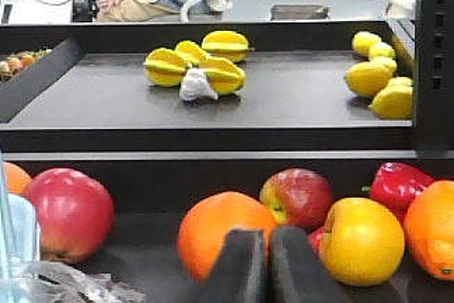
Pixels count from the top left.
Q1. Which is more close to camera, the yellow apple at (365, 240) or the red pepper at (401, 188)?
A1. The yellow apple

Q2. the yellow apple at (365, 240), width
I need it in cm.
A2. Roughly 7.8 centimeters

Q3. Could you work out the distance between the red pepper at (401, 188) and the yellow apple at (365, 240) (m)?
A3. Roughly 0.126 meters

